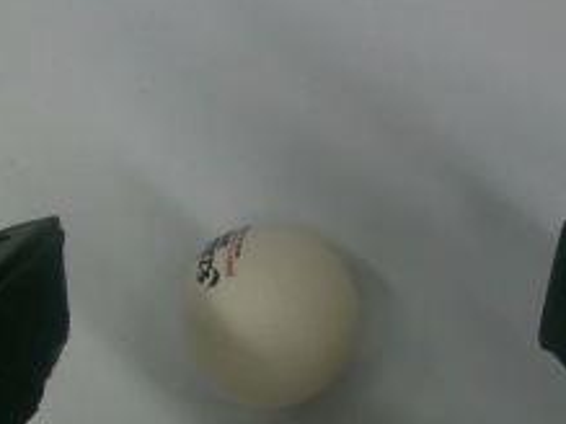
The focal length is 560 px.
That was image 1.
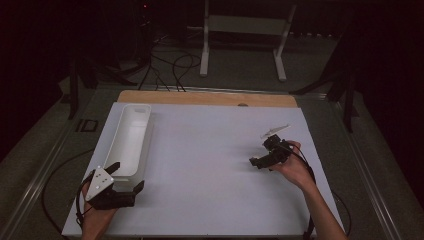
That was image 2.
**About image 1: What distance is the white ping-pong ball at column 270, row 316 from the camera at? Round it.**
4 in

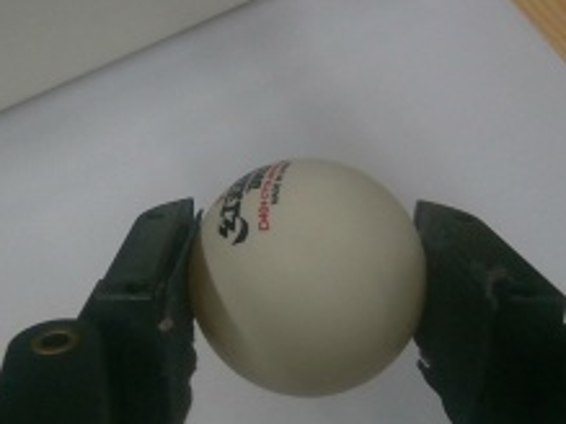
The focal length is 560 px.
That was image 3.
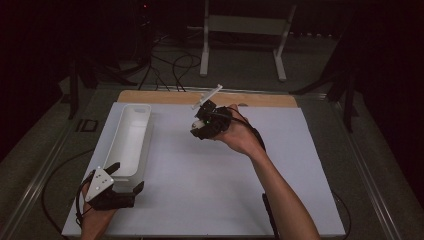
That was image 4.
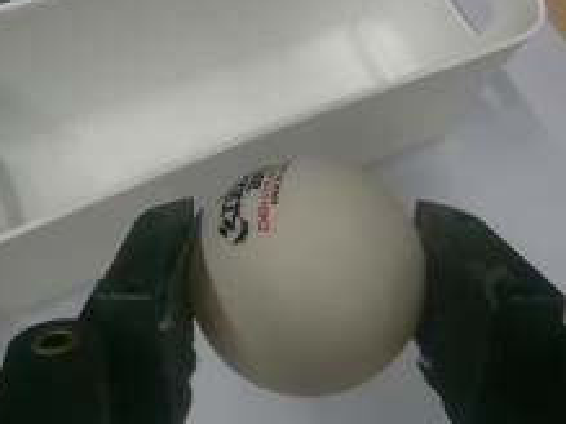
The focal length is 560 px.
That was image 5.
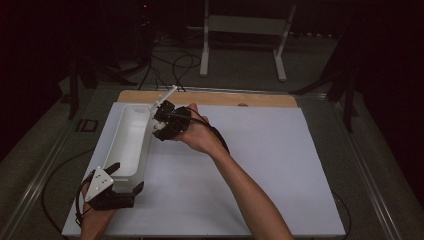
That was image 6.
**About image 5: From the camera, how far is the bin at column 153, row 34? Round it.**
11 in

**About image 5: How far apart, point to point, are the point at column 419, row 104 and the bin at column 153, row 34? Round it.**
5 in

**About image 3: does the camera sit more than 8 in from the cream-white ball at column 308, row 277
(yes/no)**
No

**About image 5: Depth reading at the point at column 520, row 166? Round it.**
13 in

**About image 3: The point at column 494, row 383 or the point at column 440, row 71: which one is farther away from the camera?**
The point at column 440, row 71

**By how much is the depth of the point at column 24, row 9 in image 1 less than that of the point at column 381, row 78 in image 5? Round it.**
6 in

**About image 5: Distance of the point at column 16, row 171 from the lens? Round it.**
11 in

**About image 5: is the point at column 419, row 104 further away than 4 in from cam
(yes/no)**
Yes

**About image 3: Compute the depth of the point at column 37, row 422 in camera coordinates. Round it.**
2 in

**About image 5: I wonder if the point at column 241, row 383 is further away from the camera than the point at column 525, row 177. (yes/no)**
No

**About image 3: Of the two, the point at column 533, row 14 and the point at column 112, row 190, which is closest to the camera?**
The point at column 112, row 190

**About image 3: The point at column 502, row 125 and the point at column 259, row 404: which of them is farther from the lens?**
The point at column 502, row 125

